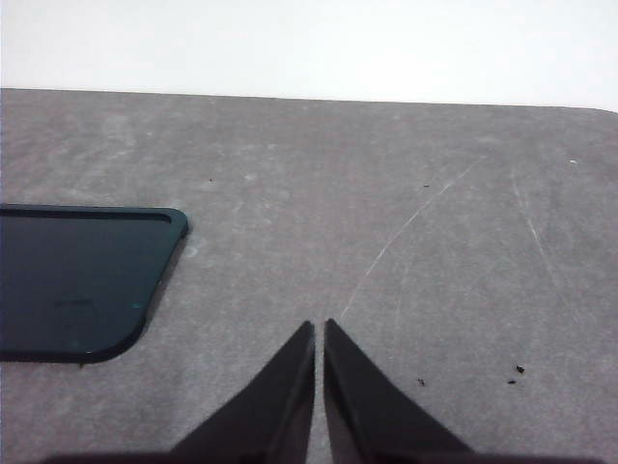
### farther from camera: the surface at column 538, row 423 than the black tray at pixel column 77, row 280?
nope

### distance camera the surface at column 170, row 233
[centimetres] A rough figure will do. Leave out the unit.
35

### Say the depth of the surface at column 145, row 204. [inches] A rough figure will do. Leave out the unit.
16

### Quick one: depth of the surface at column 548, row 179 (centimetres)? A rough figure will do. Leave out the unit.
48

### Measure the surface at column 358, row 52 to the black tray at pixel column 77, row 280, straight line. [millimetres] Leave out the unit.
515

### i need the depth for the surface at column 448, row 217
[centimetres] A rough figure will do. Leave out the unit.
41

